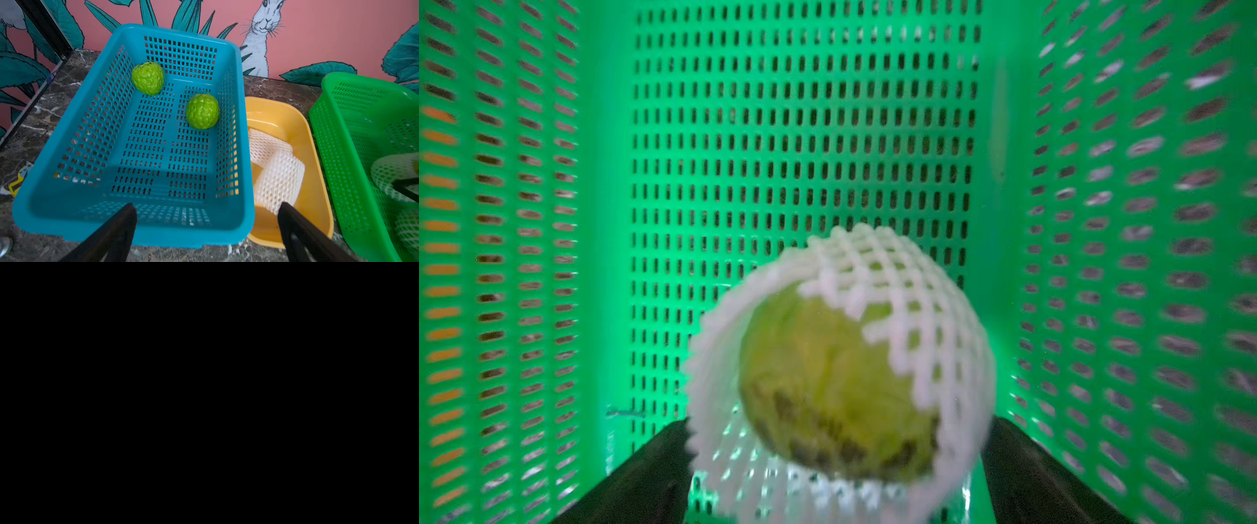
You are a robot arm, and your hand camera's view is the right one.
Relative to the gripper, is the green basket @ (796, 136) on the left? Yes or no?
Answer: Yes.
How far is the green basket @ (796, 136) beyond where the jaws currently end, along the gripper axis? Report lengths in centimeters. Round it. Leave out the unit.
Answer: 9
